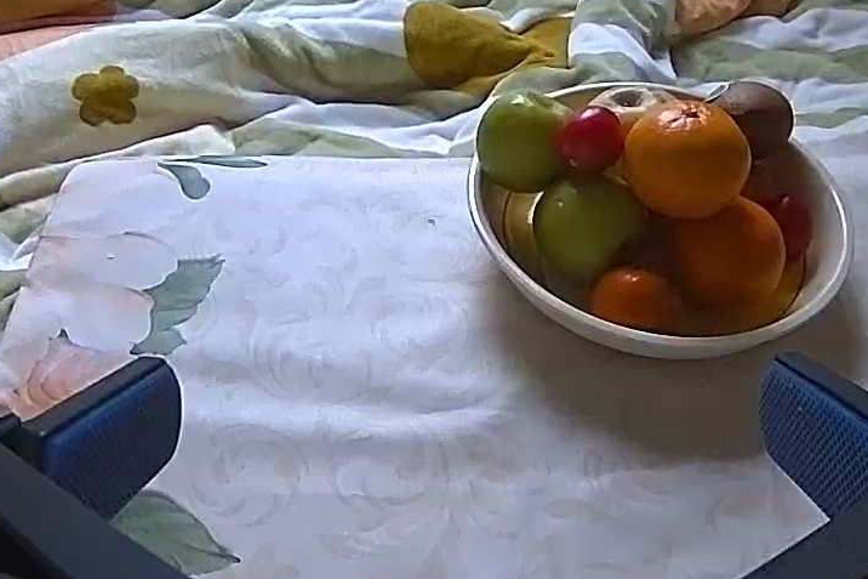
Any idea how wide the orange at pixel x=686, y=157 is? Round it. Tell me briefly. Around 0.05 m across.
Could you estimate how far the orange at pixel x=686, y=157 is from the camera? Round it. Tell me briefly. Estimated at 0.38 m.
Quick one: depth of the bowl? Round it. Answer in a sentence. I'd say 0.41 m.
